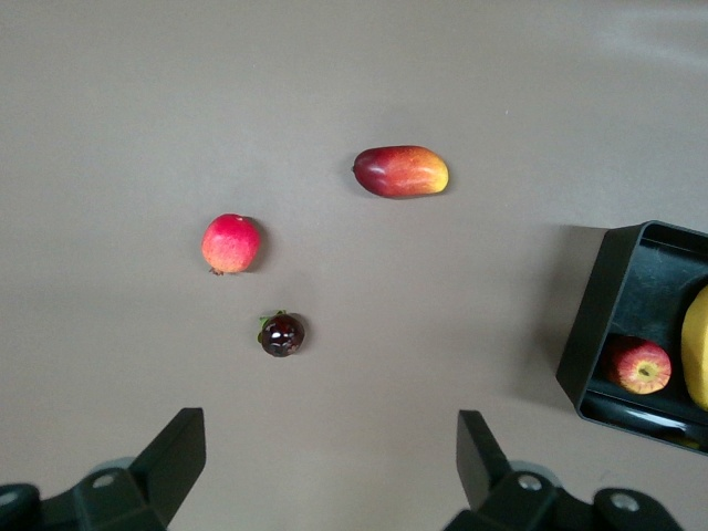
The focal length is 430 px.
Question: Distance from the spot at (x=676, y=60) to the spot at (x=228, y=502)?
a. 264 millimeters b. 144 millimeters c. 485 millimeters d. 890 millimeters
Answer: d

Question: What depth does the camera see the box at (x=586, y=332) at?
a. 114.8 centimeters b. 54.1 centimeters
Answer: b

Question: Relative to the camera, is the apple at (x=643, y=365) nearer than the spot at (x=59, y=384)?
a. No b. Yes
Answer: b

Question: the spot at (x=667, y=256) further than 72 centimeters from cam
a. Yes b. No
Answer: b

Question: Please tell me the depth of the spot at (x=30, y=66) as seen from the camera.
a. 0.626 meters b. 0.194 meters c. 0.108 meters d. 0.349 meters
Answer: a

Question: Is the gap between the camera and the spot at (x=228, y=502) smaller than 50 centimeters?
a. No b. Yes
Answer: a

